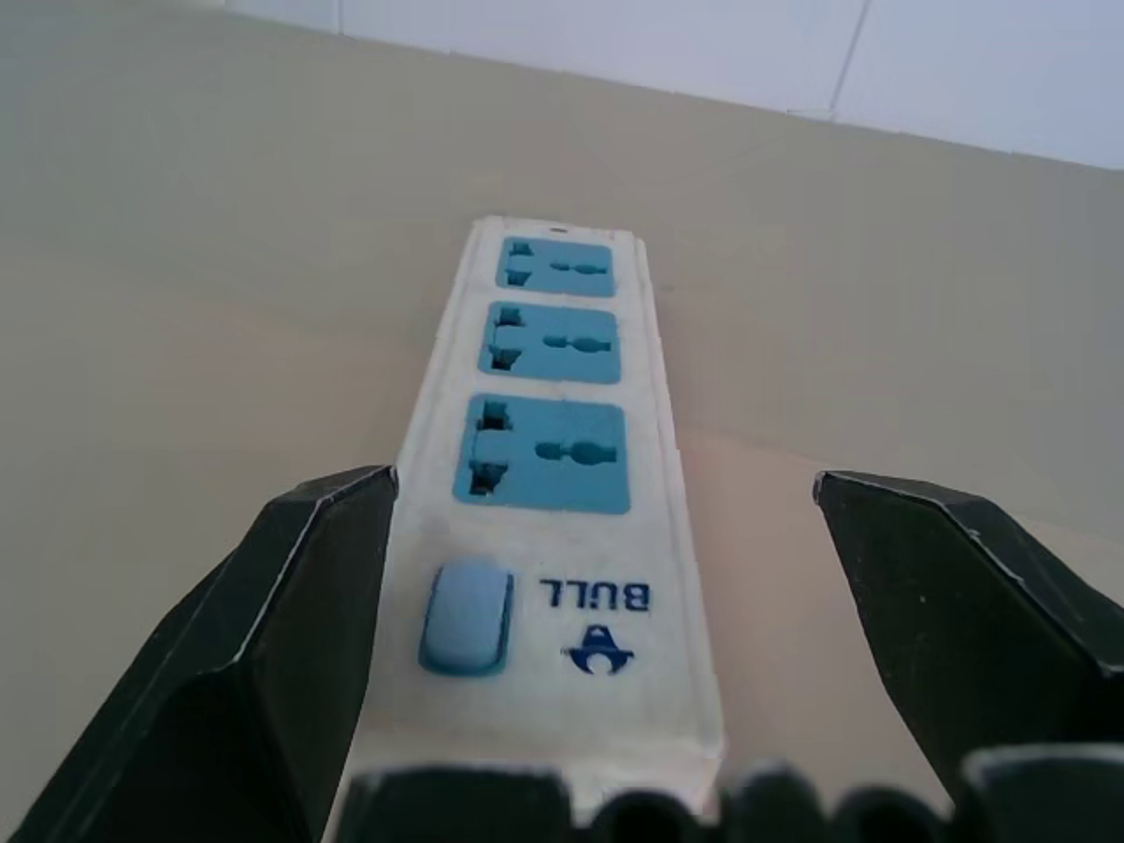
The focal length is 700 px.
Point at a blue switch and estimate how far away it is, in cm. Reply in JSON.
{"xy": [469, 598], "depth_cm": 11.2}
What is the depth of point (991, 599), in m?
0.07
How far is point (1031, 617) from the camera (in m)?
0.06
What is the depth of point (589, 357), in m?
0.17
